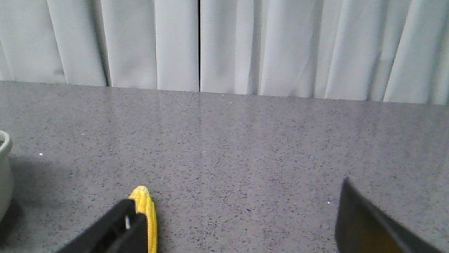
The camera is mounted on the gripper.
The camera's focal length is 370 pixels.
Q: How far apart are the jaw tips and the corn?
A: Approximately 32.1cm.
